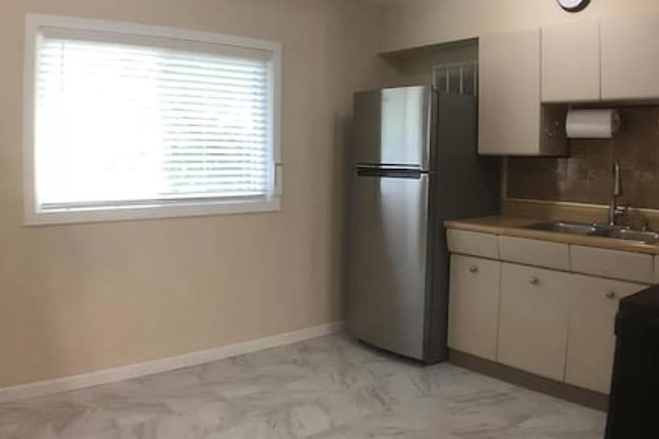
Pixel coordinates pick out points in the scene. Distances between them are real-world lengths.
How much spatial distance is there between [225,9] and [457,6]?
56.6 inches

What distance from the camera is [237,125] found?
13.2ft

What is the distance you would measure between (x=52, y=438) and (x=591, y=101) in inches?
120

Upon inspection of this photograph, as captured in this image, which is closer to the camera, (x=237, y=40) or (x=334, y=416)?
(x=334, y=416)

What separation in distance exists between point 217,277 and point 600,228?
225 cm

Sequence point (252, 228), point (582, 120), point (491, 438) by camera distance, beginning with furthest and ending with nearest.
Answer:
point (252, 228), point (582, 120), point (491, 438)

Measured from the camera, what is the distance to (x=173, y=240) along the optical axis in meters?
3.82

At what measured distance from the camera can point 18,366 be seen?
3380 mm

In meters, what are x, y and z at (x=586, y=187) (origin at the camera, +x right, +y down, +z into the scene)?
(1.50, -0.19, 3.75)

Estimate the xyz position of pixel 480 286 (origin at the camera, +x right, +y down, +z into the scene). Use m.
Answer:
(0.86, 0.38, 3.70)

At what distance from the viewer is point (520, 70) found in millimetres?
3650

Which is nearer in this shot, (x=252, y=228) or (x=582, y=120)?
(x=582, y=120)

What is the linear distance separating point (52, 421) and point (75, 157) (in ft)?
4.32

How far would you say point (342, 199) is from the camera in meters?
4.56

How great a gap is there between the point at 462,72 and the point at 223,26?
5.26 feet

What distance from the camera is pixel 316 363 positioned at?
3952 millimetres

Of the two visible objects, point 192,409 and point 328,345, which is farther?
point 328,345

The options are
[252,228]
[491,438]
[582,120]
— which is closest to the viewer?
[491,438]

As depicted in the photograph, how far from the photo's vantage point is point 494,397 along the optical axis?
11.2ft

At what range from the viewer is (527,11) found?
3.71 metres

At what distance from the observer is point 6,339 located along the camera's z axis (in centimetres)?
334

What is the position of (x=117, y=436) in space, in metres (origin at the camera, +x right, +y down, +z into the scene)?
(-0.93, 0.95, 2.93)

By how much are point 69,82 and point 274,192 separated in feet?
4.45
